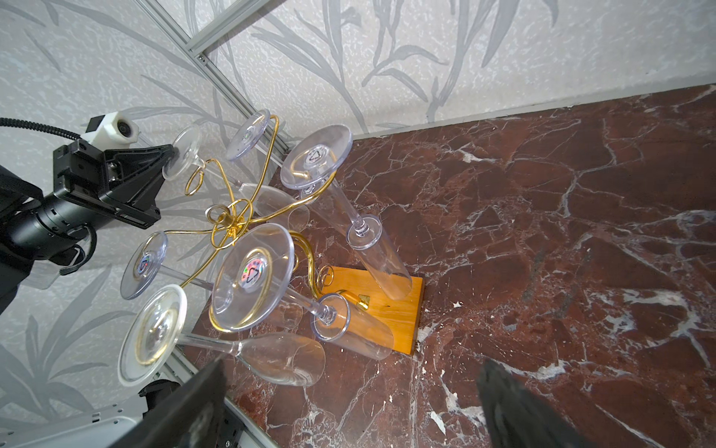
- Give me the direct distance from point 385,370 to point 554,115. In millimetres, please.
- Roughly 543 mm.
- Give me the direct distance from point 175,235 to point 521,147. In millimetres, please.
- Roughly 920 mm.
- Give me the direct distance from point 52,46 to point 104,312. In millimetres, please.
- Roughly 583 mm.
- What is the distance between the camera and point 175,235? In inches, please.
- Roughly 30.0 in.
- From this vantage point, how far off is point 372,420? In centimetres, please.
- Roughly 40.1 cm.
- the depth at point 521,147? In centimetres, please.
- Roughly 48.7 cm.
